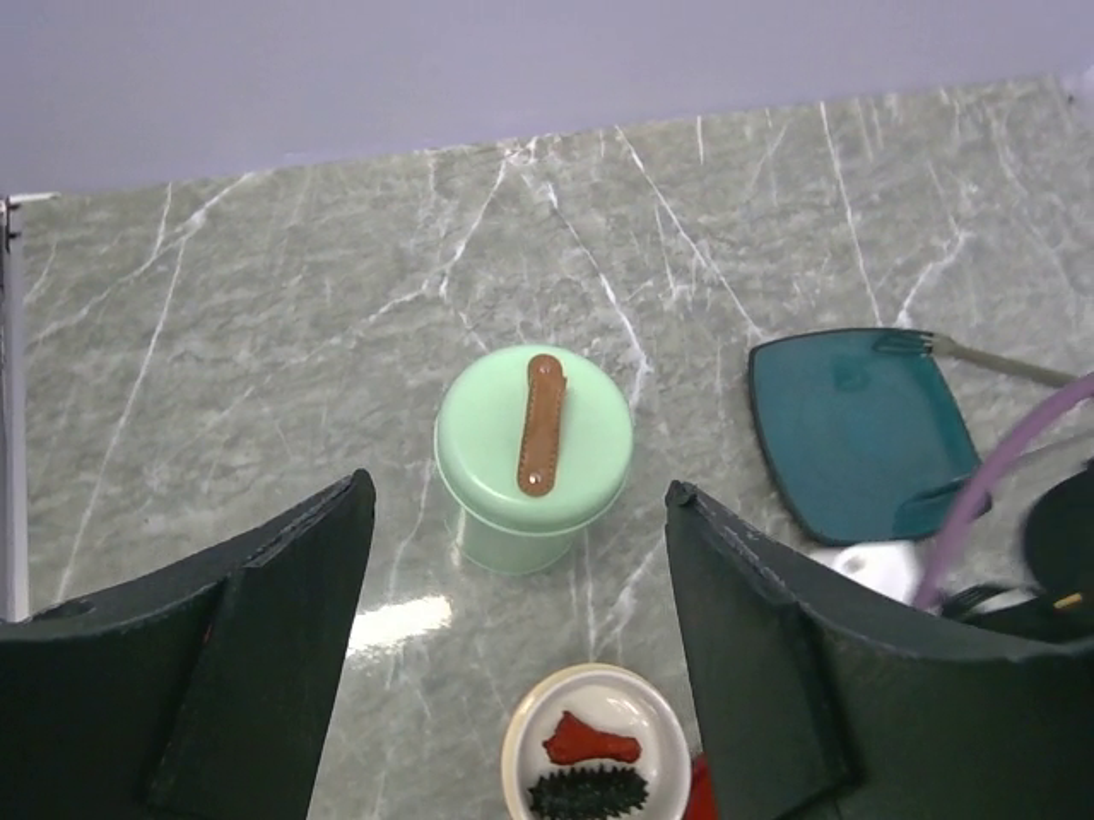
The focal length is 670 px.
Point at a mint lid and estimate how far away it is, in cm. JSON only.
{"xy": [590, 453], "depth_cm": 35.5}
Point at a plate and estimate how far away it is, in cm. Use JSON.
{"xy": [855, 438], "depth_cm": 54.8}
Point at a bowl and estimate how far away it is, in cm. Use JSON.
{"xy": [602, 687], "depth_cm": 43.6}
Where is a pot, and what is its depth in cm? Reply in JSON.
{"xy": [513, 550], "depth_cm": 40.7}
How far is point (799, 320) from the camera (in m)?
0.61
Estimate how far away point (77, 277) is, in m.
0.53
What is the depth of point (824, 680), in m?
0.07
